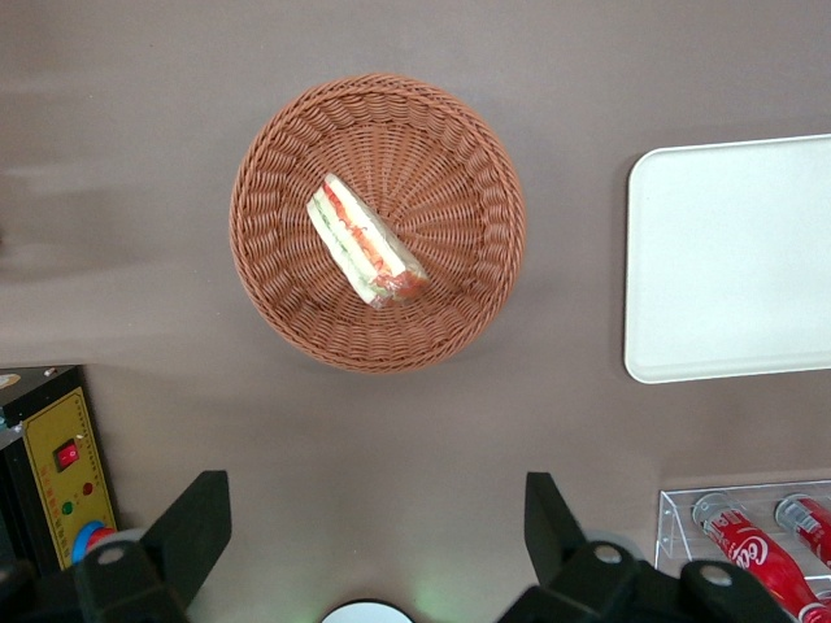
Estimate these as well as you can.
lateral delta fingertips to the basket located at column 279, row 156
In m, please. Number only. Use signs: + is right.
-0.125
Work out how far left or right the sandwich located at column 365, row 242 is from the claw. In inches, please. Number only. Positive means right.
-1.4
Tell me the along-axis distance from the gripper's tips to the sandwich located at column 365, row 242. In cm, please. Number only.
31.0
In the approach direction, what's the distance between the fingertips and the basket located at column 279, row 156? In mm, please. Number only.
369
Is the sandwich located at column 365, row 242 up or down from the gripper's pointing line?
up
